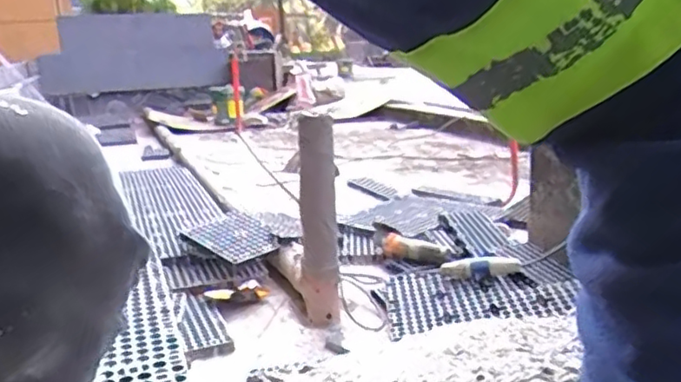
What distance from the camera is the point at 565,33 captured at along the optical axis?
0.17 m

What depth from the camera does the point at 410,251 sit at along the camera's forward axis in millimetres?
2071

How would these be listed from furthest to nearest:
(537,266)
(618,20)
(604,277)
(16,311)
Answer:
(537,266) > (16,311) > (604,277) > (618,20)

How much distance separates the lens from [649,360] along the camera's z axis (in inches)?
6.61

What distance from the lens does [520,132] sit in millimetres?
204

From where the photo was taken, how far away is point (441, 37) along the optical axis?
18.7 cm

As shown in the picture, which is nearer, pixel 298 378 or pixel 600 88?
pixel 600 88

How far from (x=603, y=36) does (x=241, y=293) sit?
5.825 feet

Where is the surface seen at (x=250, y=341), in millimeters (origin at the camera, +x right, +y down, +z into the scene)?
(-245, 410, 1704)

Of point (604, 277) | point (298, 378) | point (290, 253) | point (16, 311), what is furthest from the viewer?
point (290, 253)

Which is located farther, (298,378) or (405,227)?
(405,227)

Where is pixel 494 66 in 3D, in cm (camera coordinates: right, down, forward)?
(4.7, -3.8, 19.0)

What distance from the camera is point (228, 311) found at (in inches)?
71.28

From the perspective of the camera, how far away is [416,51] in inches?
7.84

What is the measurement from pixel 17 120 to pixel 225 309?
1.65 metres

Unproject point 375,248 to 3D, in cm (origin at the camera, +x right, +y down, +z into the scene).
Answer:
(12.5, 20.5, 222.3)

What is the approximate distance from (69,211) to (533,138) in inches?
6.41

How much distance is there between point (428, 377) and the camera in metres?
0.30

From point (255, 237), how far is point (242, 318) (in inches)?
15.97

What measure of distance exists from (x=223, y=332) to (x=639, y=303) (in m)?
1.55

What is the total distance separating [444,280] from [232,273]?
25.52 inches

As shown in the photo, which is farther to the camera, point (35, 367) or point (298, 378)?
point (298, 378)

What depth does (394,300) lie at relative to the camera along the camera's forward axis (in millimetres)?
1778
